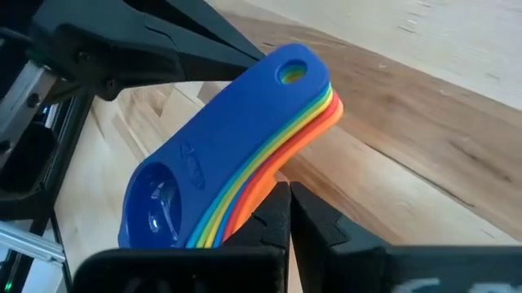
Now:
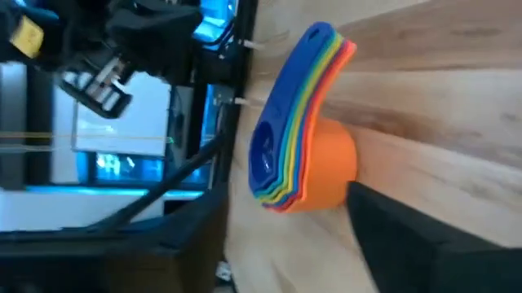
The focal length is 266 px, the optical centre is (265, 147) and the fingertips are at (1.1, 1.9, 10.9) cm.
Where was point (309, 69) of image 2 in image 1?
[277, 132]
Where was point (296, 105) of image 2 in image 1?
[234, 177]
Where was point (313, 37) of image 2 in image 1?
[291, 74]
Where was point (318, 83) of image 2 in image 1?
[276, 151]
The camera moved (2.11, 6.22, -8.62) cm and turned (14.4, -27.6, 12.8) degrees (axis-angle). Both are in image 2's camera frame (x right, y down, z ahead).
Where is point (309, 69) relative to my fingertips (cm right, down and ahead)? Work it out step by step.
Same point in image 1: (277, 132)
Lens distortion: small
With the camera's turn undone = (277, 132) rotated by (-14.4, 27.6, -12.8) degrees = (425, 184)
Disparity in x = 425 − 309 = 116 px
Pixels from centre = 425 − 265 = 160 px
Depth = (focal length × move right − pixels from centre × move ahead) / disparity = (266 × 2.11 − 160 × (-8.62)) / 116 = (561.26 − (-1379.2)) / 116 = 1940.46 / 116 = 16.7 cm
Right of the camera = (x − centre x) × depth / focal length = (309 − 265) × 16.7 / 266 = 2.8 cm
Down from the camera = (y − centre y) × depth / focal length = (69 − 147) × 16.7 / 266 = -4.9 cm
Offset = (right, down, depth) − fingertips = (2.8, -4.9, 16.7) − (1.1, 1.9, 10.9) = (1.7, -6.8, 5.8) cm
Is that point where the fingertips would close? no
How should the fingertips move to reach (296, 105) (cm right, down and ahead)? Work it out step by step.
Same point in image 1: (234, 177)
Lens distortion: small
With the camera's turn undone = (234, 177) rotated by (-14.4, 27.6, -12.8) degrees = (386, 245)
Disparity in y = 245 − 105 = 140 px
Pixels from centre = 245 − 147 = 98 px
Depth = (focal length × move down − pixels from centre × move ahead) / disparity = (266 × 6.22 − 98 × (-8.62)) / 140 = (1654.52 − (-844.76)) / 140 = 2499.28 / 140 = 17.9 cm
Right of the camera = (x − centre x) × depth / focal length = (296 − 265) × 17.9 / 266 = 2.1 cm
Down from the camera = (y − centre y) × depth / focal length = (105 − 147) × 17.9 / 266 = -2.8 cm
Offset = (right, down, depth) − fingertips = (2.1, -2.8, 17.9) − (1.1, 1.9, 10.9) = (1.0, -4.7, 7.0) cm
Is that point where the fingertips would close? no
